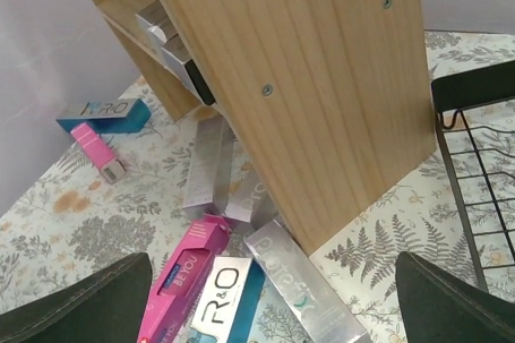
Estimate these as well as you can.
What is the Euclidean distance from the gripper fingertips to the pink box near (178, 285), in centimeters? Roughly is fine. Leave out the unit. 37
